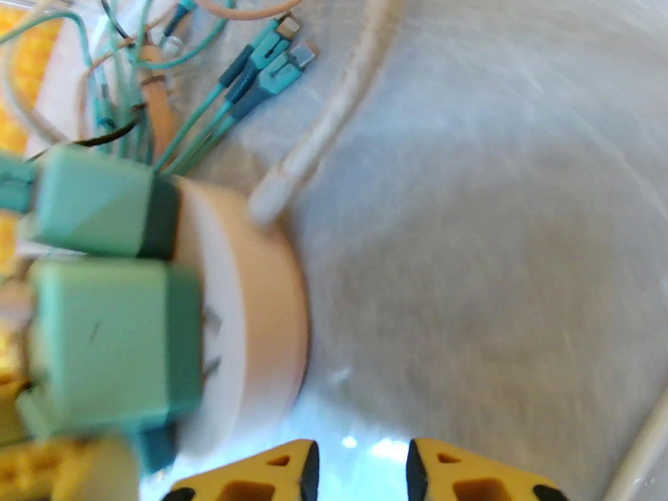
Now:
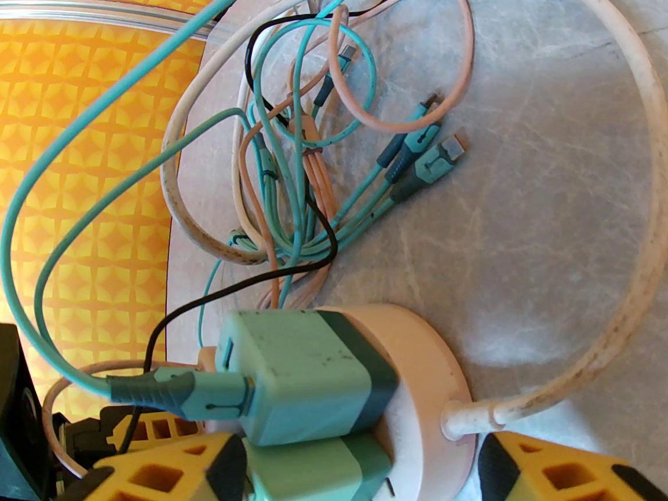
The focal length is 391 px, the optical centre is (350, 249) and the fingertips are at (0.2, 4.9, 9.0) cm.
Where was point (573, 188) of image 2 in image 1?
[441, 59]
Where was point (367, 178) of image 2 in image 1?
[208, 98]
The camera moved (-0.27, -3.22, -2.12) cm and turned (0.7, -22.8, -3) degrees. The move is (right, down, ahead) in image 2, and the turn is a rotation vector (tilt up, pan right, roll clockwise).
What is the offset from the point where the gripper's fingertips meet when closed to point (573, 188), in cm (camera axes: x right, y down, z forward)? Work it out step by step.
Match in image 1: (441, 59)
Lens distortion: too large to triangulate
Estimated depth ≈ 10.2 cm
Right of the camera ≈ 6.7 cm
Down from the camera ≈ -1.9 cm
From the fingertips = (right, down, depth) − fingertips = (6.7, -1.9, 10.2) − (0.2, 4.9, 9.0) = (6.5, -6.8, 1.2) cm
Would closing now pinch that exact spot? no
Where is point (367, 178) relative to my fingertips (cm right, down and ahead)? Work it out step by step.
Match in image 1: (208, 98)
Lens distortion: too large to triangulate
Estimated depth ≈ 17.1 cm
Right of the camera = (x − centre x) × depth / focal length = (367 − 350) × 17.1 / 391 = 0.7 cm
Down from the camera = (y − centre y) × depth / focal length = (178 − 249) × 17.1 / 391 = -3.1 cm
From the fingertips = (right, down, depth) − fingertips = (0.7, -3.1, 17.1) − (0.2, 4.9, 9.0) = (0.5, -8.0, 8.1) cm
Would closing now pinch that exact spot? no
